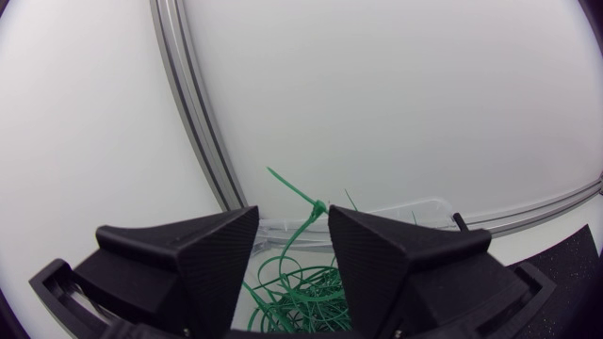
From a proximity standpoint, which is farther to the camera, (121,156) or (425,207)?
(425,207)

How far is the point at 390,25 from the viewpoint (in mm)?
218

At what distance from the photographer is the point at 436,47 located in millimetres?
211

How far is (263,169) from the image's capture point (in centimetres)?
38.4

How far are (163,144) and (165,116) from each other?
45mm

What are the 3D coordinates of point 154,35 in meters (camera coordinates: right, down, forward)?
(-0.220, -0.189, 0.250)

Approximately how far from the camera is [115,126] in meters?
0.203

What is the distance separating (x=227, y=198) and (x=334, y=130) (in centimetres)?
23.3

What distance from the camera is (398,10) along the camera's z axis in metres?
0.204

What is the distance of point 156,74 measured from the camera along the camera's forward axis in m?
0.267

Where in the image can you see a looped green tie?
(320,206)

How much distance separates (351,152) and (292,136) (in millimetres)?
96

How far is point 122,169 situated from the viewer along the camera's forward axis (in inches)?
8.44

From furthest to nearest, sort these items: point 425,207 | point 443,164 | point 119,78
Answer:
point 425,207
point 443,164
point 119,78

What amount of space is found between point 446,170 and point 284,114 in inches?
11.23

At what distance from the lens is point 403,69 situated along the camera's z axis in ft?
0.792

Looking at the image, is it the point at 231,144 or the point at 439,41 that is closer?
the point at 439,41

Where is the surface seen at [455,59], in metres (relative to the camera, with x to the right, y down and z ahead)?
(0.223, -0.129, 0.208)
